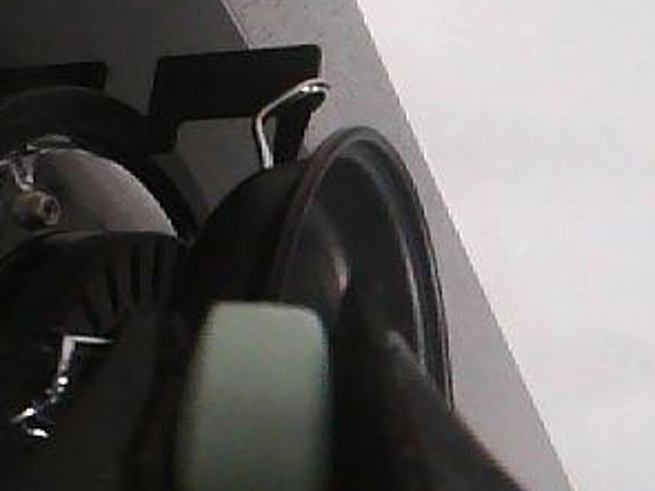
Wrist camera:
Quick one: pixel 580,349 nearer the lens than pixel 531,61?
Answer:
Nope.
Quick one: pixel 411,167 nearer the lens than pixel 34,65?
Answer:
Nope.
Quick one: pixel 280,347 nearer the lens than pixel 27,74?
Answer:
Yep.
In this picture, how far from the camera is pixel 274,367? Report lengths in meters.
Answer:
0.107 metres.
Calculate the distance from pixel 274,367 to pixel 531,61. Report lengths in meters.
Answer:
0.442 metres.
